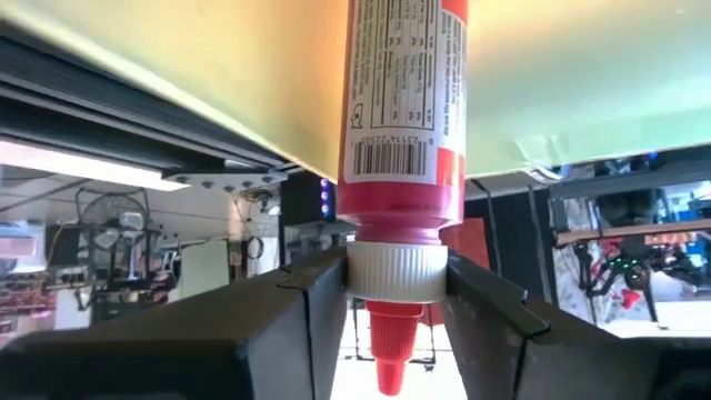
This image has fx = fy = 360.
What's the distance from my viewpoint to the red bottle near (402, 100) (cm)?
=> 9.3
